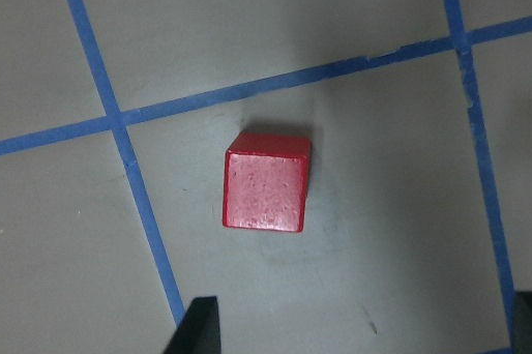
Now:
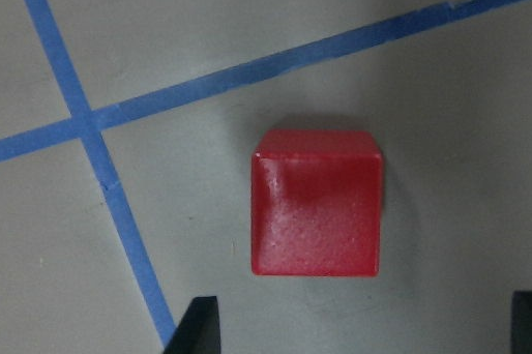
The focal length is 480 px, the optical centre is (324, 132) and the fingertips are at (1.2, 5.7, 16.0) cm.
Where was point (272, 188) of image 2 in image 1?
[238, 173]
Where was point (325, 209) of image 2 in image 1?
[270, 188]
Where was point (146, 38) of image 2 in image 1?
[160, 66]
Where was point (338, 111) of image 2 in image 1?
[289, 123]
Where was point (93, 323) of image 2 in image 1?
[113, 258]
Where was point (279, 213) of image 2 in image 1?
[242, 189]
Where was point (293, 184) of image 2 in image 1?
[251, 171]
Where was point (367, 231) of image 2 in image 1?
[297, 204]
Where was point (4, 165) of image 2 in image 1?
[58, 145]
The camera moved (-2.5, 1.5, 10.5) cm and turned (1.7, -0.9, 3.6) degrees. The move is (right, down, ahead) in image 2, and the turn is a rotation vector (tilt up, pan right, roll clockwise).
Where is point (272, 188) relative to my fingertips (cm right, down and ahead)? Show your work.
In image 1: (238, 173)
Lens distortion: small
Without the rotation = (238, 173) rotated by (-1.7, 0.9, -3.6) degrees = (249, 192)
Shift in x = 249 − 272 = -23 px
Pixels from centre = 249 − 324 = -75 px
Depth = (focal length × move right − pixels from centre × move ahead) / shift = (480 × (-2.5) − (-75) × 10.5) / (-23) = (-1200 − (-787.5)) / (-23) = -412.5 / (-23) = 17.9 cm
Right of the camera = (x − centre x) × depth / focal length = (272 − 324) × 17.9 / 480 = -1.9 cm
Down from the camera = (y − centre y) × depth / focal length = (188 − 132) × 17.9 / 480 = 2.1 cm
Offset = (right, down, depth) − fingertips = (-1.9, 2.1, 17.9) − (1.2, 5.7, 16.0) = (-3.1, -3.6, 1.9) cm
Between the fingers? no
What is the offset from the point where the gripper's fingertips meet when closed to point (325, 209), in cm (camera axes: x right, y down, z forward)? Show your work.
In image 1: (270, 188)
Lens distortion: small
Without the rotation = (270, 188) rotated by (-1.7, 0.9, -3.6) degrees = (281, 205)
Shift in x = 281 − 325 = -44 px
Pixels from centre = 281 − 324 = -43 px
Depth = (focal length × move right − pixels from centre × move ahead) / shift = (480 × (-2.5) − (-43) × 10.5) / (-44) = (-1200 − (-451.5)) / (-44) = -748.5 / (-44) = 17.0 cm
Right of the camera = (x − centre x) × depth / focal length = (325 − 324) × 17.0 / 480 = 0.0 cm
Down from the camera = (y − centre y) × depth / focal length = (209 − 132) × 17.0 / 480 = 2.7 cm
Offset = (right, down, depth) − fingertips = (0.0, 2.7, 17.0) − (1.2, 5.7, 16.0) = (-1.2, -3.0, 1.0) cm
Between the fingers? no
